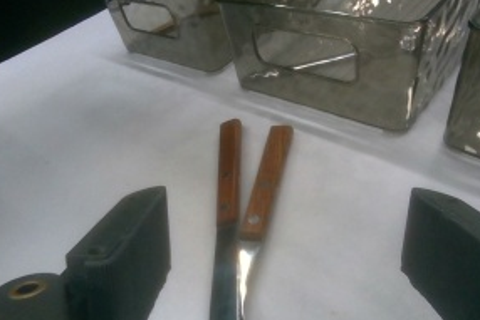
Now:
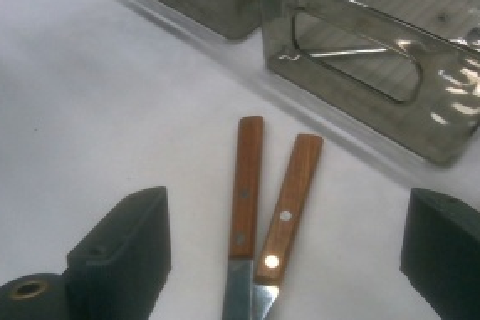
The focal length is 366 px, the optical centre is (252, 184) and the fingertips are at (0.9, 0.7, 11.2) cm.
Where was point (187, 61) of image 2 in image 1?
[173, 94]
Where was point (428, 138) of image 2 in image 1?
[382, 112]
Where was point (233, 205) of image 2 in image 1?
[217, 185]
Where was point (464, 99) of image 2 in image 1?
[396, 67]
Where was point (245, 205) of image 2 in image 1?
[228, 183]
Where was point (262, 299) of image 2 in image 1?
[246, 253]
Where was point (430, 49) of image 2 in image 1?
[359, 29]
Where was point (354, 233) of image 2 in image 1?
[328, 195]
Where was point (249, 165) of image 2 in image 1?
[229, 153]
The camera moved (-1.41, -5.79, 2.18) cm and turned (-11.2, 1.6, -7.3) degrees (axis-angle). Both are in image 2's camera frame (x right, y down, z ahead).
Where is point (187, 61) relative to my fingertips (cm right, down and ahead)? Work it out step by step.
Same point in image 1: (173, 94)
Lens distortion: small
Without the rotation = (173, 94) rotated by (11.2, -1.6, 7.3) degrees = (174, 1)
Shift in y = 1 - 61 = -60 px
Pixels from centre = 1 - 184 = -183 px
Depth = (focal length × move down - pixels from centre × move ahead) / shift = (366 × (-5.79) - (-183) × 2.18) / (-60) = (-2119.14 - (-398.94)) / (-60) = -1720.2 / (-60) = 28.7 cm
Right of the camera = (x - centre x) × depth / focal length = (187 - 252) × 28.7 / 366 = -5.1 cm
Down from the camera = (y - centre y) × depth / focal length = (61 - 184) × 28.7 / 366 = -9.6 cm
From the fingertips = (right, down, depth) - fingertips = (-5.1, -9.6, 28.7) - (0.9, 0.7, 11.2) = (-6.0, -10.3, 17.5) cm
Between the fingers? no
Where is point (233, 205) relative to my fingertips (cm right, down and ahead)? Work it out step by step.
Same point in image 1: (217, 185)
Lens distortion: small
Without the rotation = (217, 185) rotated by (11.2, -1.6, 7.3) degrees = (211, 107)
Shift in y = 107 - 205 = -98 px
Pixels from centre = 107 - 184 = -77 px
Depth = (focal length × move down - pixels from centre × move ahead) / shift = (366 × (-5.79) - (-77) × 2.18) / (-98) = (-2119.14 - (-167.86)) / (-98) = -1951.28 / (-98) = 19.9 cm
Right of the camera = (x - centre x) × depth / focal length = (233 - 252) × 19.9 / 366 = -1.0 cm
Down from the camera = (y - centre y) × depth / focal length = (205 - 184) × 19.9 / 366 = 1.1 cm
From the fingertips = (right, down, depth) - fingertips = (-1.0, 1.1, 19.9) - (0.9, 0.7, 11.2) = (-1.9, 0.4, 8.7) cm
Between the fingers? no
